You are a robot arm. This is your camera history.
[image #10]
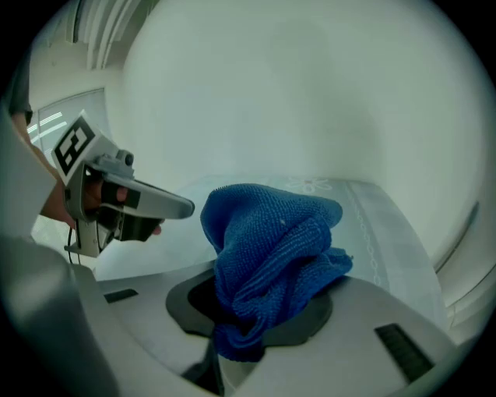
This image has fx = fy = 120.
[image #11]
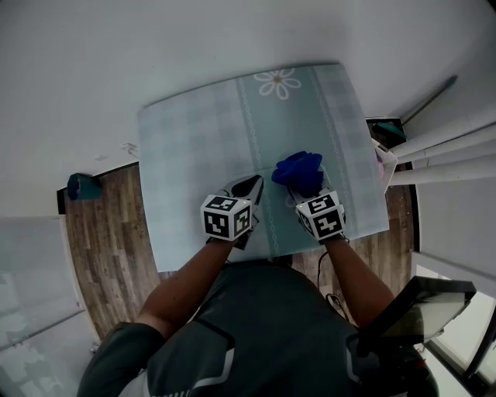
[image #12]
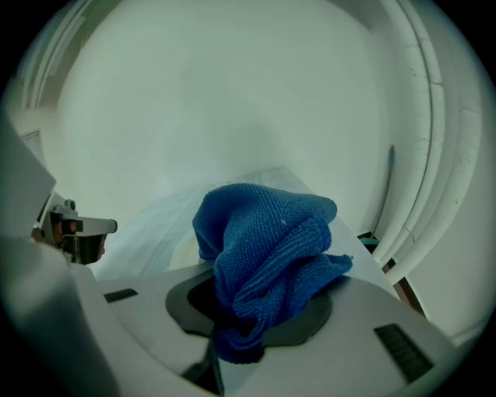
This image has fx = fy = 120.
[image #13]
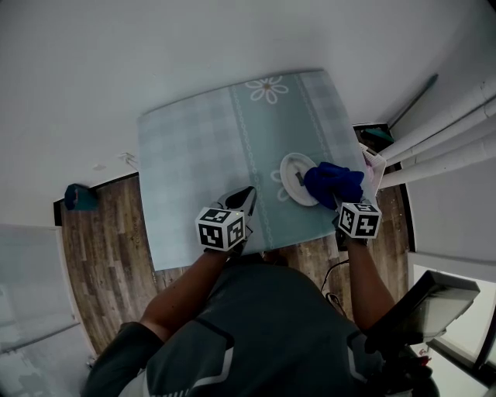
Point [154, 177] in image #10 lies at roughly 0.796 m from the camera.
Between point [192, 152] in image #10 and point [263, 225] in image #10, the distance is 0.766 m.
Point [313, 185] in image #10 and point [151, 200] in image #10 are 0.413 m apart.
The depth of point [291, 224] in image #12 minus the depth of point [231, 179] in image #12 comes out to -0.504 m.
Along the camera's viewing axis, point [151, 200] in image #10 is 0.107 m out.
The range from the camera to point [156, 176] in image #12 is 0.583 m.
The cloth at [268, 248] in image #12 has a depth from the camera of 0.059 m.
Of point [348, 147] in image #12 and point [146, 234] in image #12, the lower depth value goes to point [146, 234] in image #12.
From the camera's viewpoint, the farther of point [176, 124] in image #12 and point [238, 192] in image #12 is point [176, 124] in image #12.
